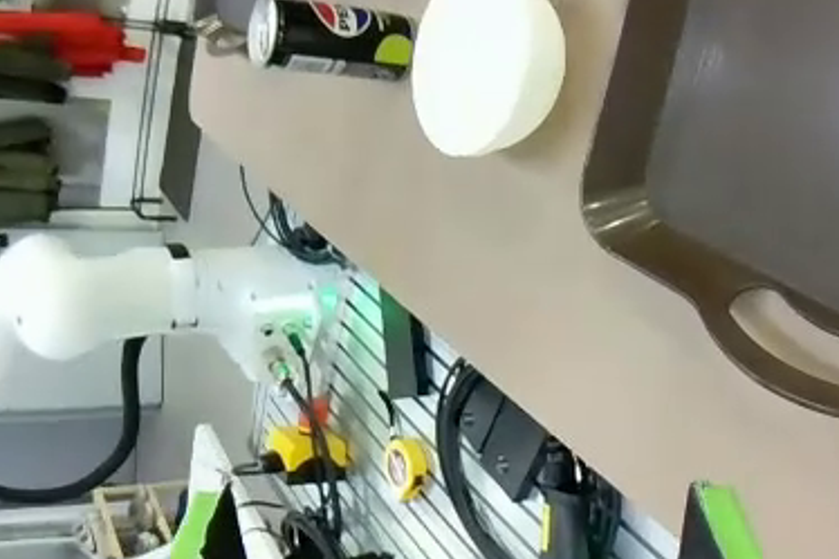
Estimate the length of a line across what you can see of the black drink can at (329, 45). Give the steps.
True size ~ 5.0 cm
Opposite edges: (326, 72), (335, 3)
Size in the image = sqrt((335 - 326)**2 + (72 - 3)**2) = 70 px
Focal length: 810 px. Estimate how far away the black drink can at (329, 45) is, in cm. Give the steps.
Depth = focal length * true size / size in the image = 810 * 5.0 / 70 = 57.9 cm
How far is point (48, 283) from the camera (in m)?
0.845
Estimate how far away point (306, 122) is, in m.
0.753
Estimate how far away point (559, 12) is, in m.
0.457
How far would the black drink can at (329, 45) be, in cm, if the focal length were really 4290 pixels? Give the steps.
Depth = focal length * true size / size in the image = 4290 * 5.0 / 70 = 306.4 cm
